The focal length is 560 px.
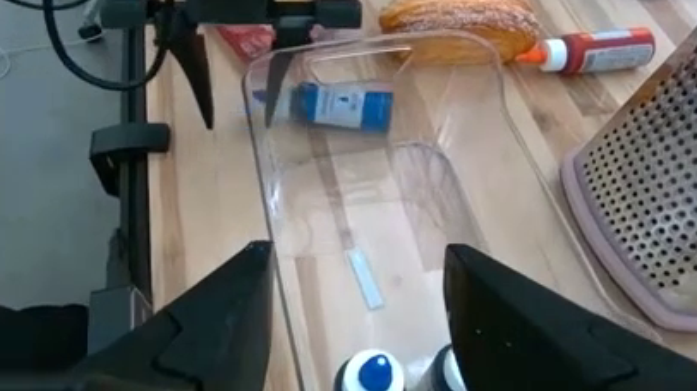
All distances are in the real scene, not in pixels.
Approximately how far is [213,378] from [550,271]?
1.228 feet

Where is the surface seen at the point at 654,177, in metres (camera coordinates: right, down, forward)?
(0.188, -0.011, 0.356)

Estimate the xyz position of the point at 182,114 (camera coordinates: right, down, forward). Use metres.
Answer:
(-0.140, -0.069, 0.457)

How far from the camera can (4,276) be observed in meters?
1.26

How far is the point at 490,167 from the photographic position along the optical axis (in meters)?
0.45

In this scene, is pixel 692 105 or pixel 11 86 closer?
pixel 692 105

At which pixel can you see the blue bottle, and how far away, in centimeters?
(342, 105), 43.5 centimeters

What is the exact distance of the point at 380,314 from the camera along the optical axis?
0.37m

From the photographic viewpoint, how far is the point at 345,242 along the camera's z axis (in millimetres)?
401

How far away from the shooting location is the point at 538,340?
2.87 inches

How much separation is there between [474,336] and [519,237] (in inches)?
13.39

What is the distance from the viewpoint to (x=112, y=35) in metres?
1.74

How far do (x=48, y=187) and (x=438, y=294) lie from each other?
1.33 meters

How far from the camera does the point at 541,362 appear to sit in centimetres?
7.3

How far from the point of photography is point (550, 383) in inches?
2.79

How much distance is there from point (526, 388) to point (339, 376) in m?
0.20

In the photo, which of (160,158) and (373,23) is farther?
(373,23)

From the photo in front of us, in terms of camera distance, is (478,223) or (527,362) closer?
(527,362)
